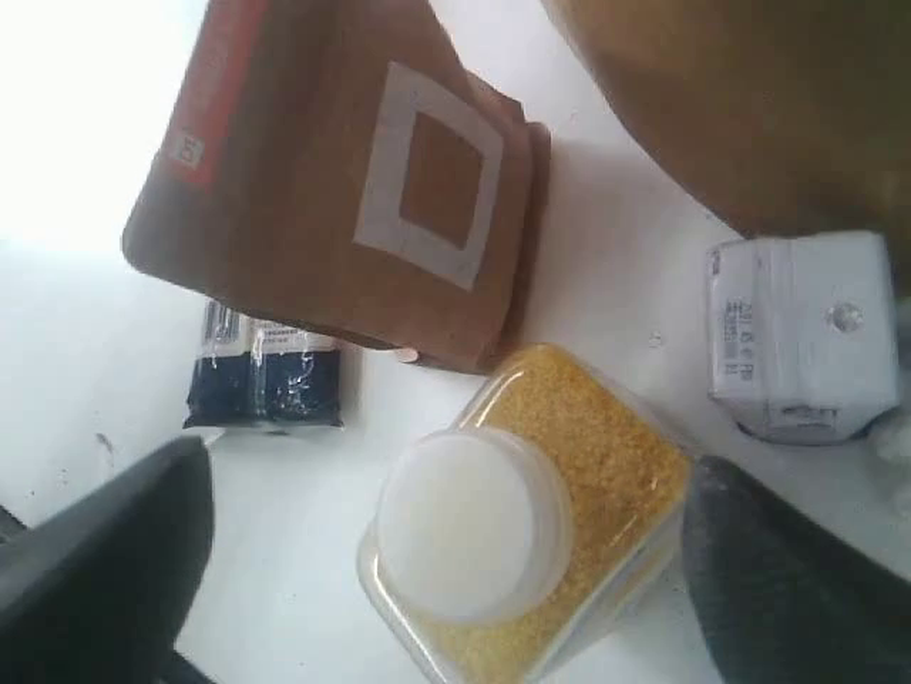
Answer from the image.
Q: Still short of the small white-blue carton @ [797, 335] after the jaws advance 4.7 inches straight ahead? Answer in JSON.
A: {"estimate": false}
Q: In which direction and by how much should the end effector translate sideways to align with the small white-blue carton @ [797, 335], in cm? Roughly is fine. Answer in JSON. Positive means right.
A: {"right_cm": 9}
